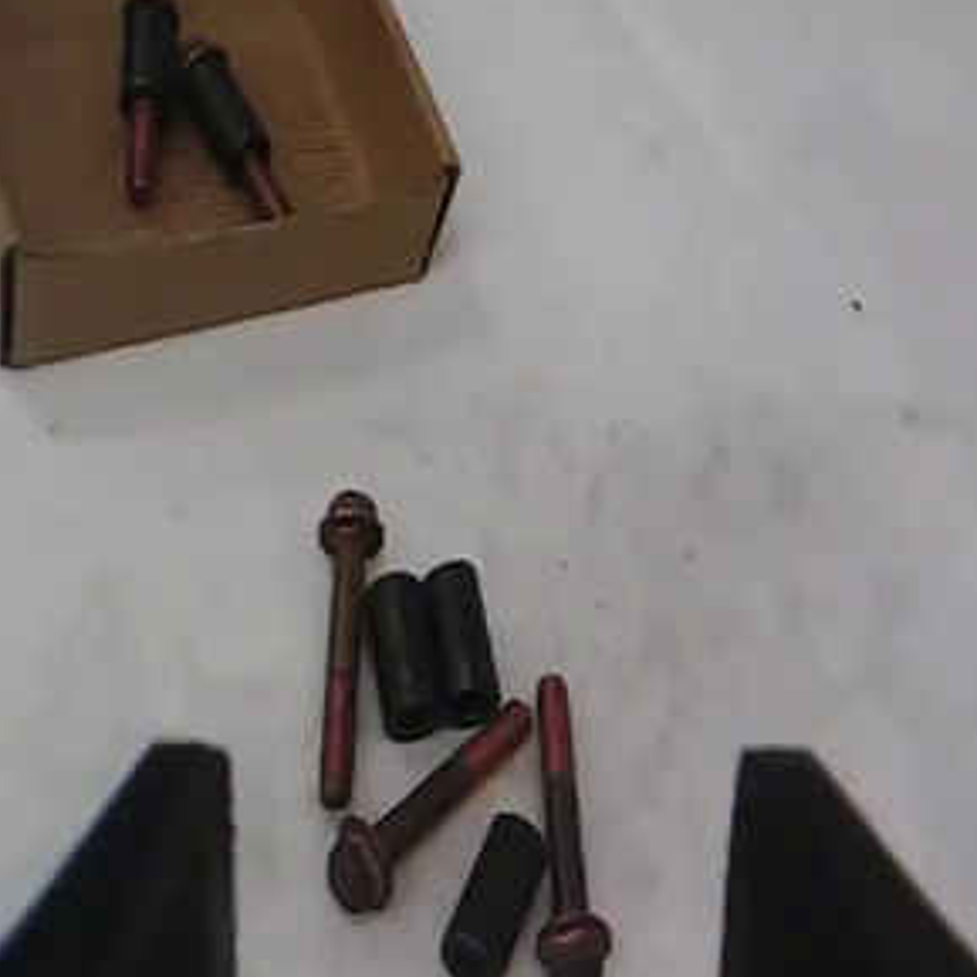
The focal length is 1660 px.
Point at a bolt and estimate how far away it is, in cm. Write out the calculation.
Pixel: (349, 532)
Edges: (351, 491), (351, 782)
Apparent size = 782 − 491 = 291 px
Real size ≈ 6.9 cm
Distance = focal length × real size / apparent size = 1660 × 6.9 / 291 = 39.4 cm
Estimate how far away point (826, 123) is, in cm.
53.2
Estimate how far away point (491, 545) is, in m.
0.42
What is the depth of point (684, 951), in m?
0.38
